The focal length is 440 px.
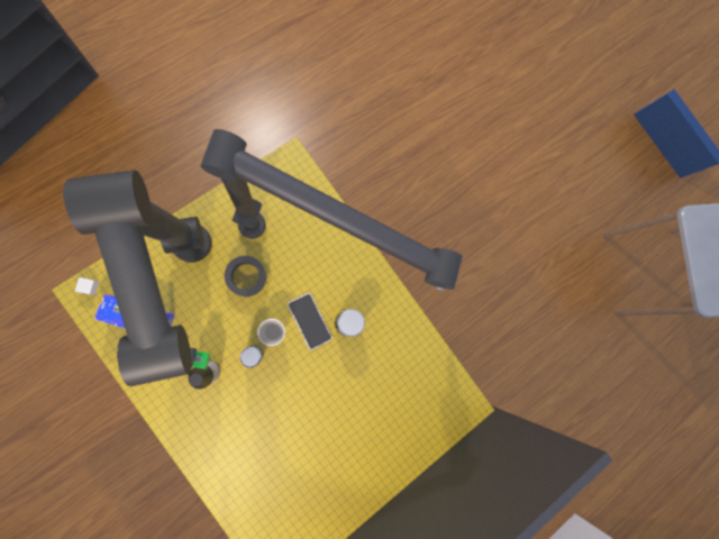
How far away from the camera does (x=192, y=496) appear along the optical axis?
1.76 m

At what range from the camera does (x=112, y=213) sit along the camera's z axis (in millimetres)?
639

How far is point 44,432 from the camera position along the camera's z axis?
5.603 ft

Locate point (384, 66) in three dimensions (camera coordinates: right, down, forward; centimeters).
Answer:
(12.0, -96.4, 211.2)

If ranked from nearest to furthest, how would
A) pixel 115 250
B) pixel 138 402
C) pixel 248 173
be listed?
pixel 115 250
pixel 248 173
pixel 138 402

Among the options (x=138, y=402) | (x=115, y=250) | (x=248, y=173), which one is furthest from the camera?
(x=138, y=402)

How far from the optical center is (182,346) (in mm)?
736

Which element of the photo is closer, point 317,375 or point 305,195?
point 305,195

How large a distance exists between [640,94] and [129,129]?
8.212 feet

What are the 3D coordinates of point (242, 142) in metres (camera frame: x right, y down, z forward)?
(-0.199, -0.216, 0.753)

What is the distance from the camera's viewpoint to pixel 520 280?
2087mm

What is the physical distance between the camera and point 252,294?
1.24 metres

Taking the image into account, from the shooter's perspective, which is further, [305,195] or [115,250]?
[305,195]

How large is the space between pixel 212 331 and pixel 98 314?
286 mm

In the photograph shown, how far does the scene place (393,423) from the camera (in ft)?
4.27

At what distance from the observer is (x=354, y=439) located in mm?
1279

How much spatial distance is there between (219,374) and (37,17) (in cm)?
146.7

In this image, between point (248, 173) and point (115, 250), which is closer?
point (115, 250)

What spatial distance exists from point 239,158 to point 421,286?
1377 millimetres

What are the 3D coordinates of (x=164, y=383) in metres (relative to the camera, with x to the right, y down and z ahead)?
(-0.535, 0.313, 1.219)

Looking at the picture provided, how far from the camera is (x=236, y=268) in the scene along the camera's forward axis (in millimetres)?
1285

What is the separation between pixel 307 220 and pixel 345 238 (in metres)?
0.13

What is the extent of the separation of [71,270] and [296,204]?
57.49 inches
